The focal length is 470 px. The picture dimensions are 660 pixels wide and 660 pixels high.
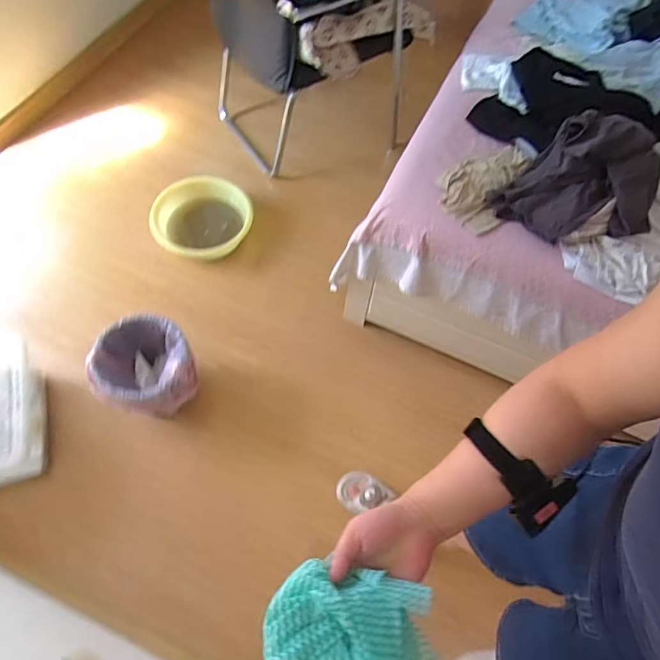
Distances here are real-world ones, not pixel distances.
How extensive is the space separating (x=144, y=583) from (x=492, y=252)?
1.188 meters

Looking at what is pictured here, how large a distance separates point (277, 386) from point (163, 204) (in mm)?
706

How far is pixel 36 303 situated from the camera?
1.467 m

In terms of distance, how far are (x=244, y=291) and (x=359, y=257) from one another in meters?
0.536

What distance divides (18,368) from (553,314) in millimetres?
1393

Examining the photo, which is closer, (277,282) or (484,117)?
(484,117)

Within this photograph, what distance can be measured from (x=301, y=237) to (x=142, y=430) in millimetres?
829

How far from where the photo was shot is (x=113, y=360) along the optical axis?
1247 millimetres

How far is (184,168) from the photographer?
174.3 cm

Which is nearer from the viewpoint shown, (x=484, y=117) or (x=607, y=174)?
(x=607, y=174)

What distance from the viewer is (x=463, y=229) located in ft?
3.629

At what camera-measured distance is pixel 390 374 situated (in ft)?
4.744

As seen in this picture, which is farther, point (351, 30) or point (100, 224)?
point (100, 224)

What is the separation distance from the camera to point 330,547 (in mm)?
1232

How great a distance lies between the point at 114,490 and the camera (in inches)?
51.28

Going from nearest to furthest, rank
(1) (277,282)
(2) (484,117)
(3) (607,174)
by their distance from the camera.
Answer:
(3) (607,174), (2) (484,117), (1) (277,282)

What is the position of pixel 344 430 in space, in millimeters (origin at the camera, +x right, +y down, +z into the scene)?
(43, 299, 1373)

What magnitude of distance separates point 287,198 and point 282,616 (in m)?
1.562

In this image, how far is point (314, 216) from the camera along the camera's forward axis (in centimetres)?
172.4

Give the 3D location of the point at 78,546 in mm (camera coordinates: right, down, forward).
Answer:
(-655, 569, 1218)

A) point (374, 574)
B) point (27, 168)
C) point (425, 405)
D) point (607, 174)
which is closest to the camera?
point (374, 574)

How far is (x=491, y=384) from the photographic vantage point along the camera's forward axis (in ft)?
4.664

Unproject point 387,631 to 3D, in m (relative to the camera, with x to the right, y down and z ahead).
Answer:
(0.051, 0.264, 0.397)
